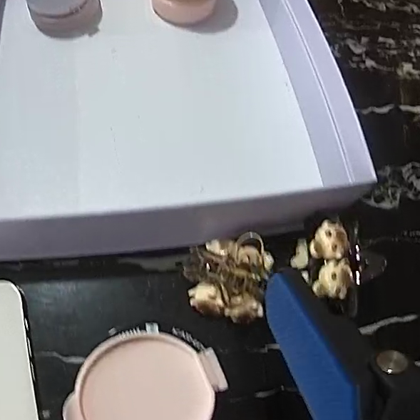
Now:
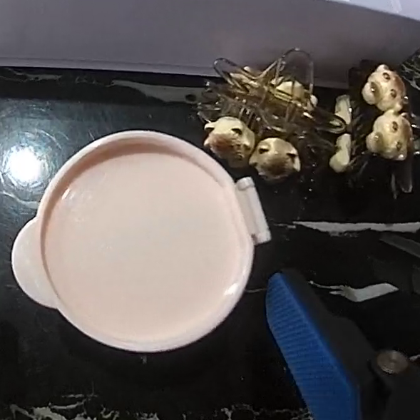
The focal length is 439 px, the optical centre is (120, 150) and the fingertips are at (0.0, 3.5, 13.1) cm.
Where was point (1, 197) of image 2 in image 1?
[48, 357]
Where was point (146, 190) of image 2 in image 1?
[146, 366]
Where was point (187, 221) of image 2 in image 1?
[170, 383]
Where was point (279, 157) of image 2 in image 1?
[245, 310]
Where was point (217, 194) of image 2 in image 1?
[192, 363]
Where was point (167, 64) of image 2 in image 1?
[159, 244]
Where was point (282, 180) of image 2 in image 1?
[249, 323]
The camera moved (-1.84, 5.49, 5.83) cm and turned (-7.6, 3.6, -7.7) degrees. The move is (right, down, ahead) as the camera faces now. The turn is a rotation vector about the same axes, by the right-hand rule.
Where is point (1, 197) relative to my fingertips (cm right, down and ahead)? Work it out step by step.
Match in image 1: (48, 357)
Lens distortion: too large to triangulate
Depth ≈ 15.8 cm
Right of the camera = (x - centre x) × depth / focal length = (1 - 120) × 15.8 / 439 = -4.3 cm
Down from the camera = (y - centre y) × depth / focal length = (197 - 150) × 15.8 / 439 = 1.7 cm
From the fingertips = (right, down, depth) - fingertips = (-4.3, 1.7, 15.8) - (0.0, 3.5, 13.1) = (-4.3, -1.8, 2.7) cm
Would closing now pinch that exact spot? no
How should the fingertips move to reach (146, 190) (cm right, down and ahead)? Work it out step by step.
Match in image 1: (146, 366)
Lens distortion: too large to triangulate
Depth ≈ 11.3 cm
Right of the camera = (x - centre x) × depth / focal length = (146 - 120) × 11.3 / 439 = 0.7 cm
Down from the camera = (y - centre y) × depth / focal length = (190 - 150) × 11.3 / 439 = 1.0 cm
From the fingertips = (right, down, depth) - fingertips = (0.7, 1.0, 11.3) - (0.0, 3.5, 13.1) = (0.7, -2.5, -1.8) cm
Would closing now pinch that exact spot? no
